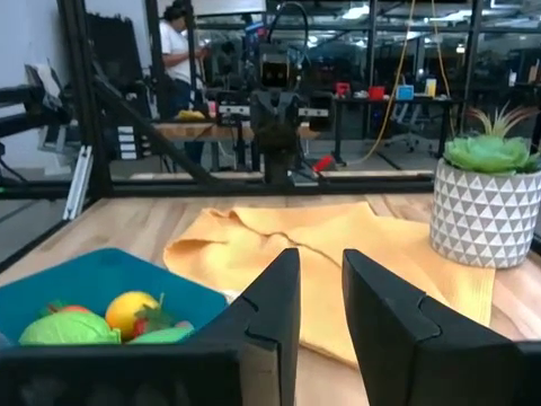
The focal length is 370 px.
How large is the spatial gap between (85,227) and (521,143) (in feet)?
2.165

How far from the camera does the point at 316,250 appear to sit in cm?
47.8

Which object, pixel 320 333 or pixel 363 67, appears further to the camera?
pixel 363 67

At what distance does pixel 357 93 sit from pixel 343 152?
75.4 centimetres

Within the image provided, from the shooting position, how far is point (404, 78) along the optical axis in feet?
14.464

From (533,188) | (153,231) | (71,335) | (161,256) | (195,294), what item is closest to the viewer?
(71,335)

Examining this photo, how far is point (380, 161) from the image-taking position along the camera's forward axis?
14.307 feet

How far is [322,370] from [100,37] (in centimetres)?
445.8

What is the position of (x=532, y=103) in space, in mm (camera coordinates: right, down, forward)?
(2662, -1014, 3533)

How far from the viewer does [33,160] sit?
3504 mm

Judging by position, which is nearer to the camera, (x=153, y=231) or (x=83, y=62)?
(x=153, y=231)

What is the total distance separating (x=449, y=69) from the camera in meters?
4.326

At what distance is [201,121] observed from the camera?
74.43 inches

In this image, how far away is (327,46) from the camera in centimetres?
436.9

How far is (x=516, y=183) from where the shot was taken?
0.413m

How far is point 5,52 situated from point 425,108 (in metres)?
4.609

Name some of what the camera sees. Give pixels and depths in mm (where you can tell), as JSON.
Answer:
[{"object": "tupperware", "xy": [61, 294], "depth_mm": 372}, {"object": "cloth", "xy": [275, 241]}, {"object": "plant", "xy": [488, 196], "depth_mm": 424}]

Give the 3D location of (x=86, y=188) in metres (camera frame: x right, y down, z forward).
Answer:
(-0.343, -0.026, 0.708)
